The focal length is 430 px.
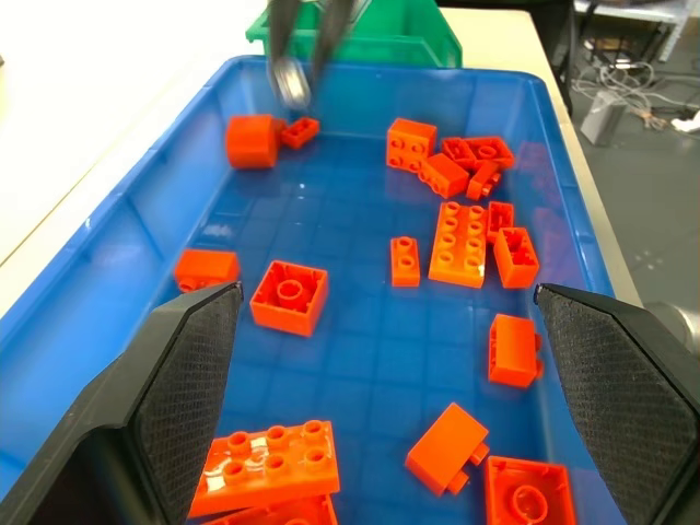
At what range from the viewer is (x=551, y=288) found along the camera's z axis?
0.318ft

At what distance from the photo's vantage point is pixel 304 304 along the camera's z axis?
22.0 cm

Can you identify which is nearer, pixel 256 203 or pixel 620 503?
pixel 620 503

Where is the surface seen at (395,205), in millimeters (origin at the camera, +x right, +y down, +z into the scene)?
(31, -41, 290)

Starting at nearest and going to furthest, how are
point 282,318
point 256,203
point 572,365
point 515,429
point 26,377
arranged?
point 572,365, point 26,377, point 515,429, point 282,318, point 256,203

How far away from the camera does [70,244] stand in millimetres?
184

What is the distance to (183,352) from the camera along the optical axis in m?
0.069

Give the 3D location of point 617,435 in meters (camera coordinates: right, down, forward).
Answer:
(0.044, 0.028, 0.071)

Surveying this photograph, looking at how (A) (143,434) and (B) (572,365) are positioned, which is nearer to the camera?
(A) (143,434)

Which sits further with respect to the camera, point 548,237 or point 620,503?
point 548,237

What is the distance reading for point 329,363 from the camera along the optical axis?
0.692 ft

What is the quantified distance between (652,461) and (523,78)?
11.92 inches

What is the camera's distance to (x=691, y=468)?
56mm

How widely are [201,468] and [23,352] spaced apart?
0.127m

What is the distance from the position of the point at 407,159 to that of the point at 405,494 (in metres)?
0.221

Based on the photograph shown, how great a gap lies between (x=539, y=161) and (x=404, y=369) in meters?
0.148

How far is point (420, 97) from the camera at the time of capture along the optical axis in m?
0.321

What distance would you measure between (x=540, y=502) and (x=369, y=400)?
7.8 cm

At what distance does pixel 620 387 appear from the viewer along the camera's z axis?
7.0 cm

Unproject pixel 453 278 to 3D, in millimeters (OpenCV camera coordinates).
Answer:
(58, 7, 241)

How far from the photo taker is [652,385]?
6.3 cm

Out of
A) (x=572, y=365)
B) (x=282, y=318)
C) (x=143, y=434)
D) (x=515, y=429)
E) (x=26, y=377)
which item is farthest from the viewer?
(x=282, y=318)

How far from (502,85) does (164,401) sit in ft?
1.051
